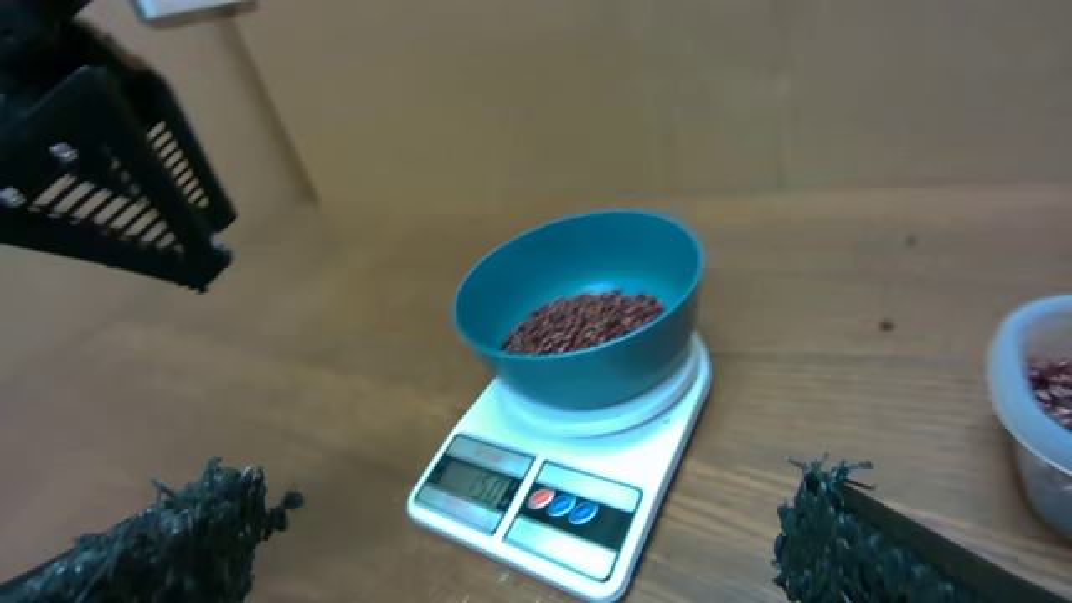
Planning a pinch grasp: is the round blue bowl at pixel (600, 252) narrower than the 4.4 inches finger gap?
Nope
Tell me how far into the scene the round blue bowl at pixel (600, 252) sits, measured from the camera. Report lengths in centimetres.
43.0
